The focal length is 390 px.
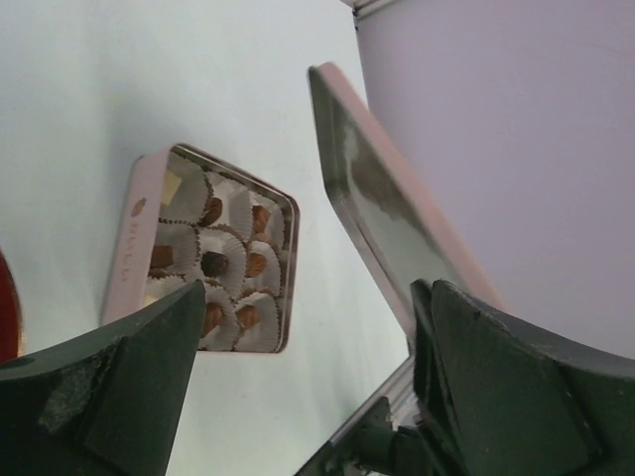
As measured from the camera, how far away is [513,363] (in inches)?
3.32

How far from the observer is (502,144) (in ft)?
2.336

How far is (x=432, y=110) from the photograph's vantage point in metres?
0.769

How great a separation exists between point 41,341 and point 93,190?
127 millimetres

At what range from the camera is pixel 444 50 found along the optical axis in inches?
29.03

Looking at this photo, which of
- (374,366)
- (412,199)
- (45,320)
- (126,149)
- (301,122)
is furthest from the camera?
(374,366)

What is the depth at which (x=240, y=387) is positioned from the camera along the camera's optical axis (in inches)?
17.32

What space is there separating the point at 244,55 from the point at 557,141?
1.771 ft

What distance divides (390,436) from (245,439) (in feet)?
0.795

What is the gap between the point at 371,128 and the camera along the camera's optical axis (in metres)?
0.192

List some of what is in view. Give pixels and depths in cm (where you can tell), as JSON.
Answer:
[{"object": "lid", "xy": [382, 203]}, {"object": "square tin", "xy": [127, 248], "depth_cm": 33.0}]

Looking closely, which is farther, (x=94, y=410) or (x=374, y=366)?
(x=374, y=366)

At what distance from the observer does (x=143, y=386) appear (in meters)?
0.098

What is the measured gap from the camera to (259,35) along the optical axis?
0.523 metres

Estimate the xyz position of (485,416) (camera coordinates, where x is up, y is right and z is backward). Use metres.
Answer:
(-0.045, 0.042, -0.099)

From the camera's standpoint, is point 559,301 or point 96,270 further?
point 559,301

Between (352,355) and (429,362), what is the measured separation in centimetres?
38.9

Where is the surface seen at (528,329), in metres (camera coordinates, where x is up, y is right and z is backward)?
(-0.022, 0.051, -0.094)
